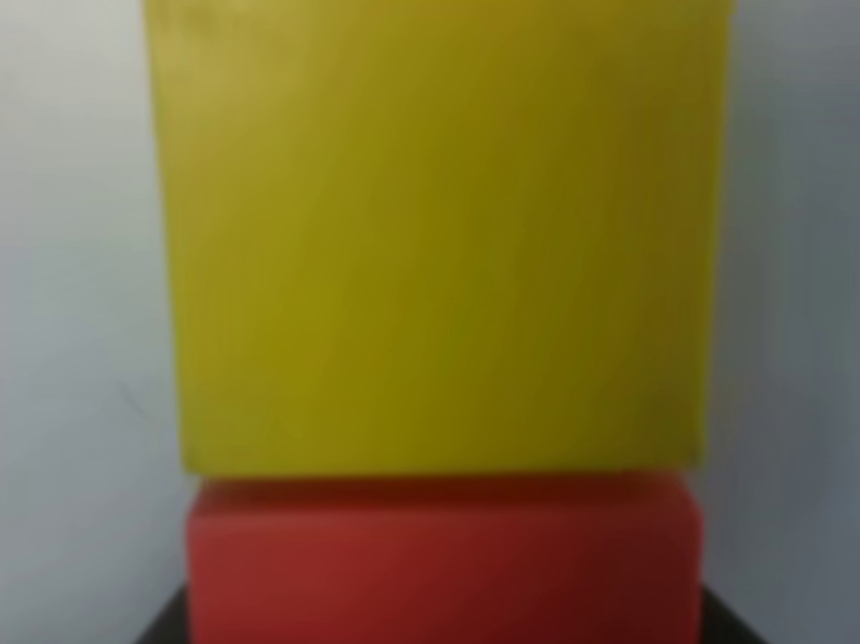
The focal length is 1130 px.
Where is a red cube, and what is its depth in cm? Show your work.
Location: (443, 622)
Edges: (192, 631), (695, 631)
Apparent size = 695 - 192 = 503 px
Real size: about 4.3 cm
Distance from the camera = focal length * real size / apparent size = 1130 * 4.3 / 503 = 9.7 cm
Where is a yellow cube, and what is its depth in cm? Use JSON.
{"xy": [443, 193], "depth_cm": 8.7}
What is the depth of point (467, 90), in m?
0.08
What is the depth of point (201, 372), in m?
0.09
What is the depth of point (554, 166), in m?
0.09
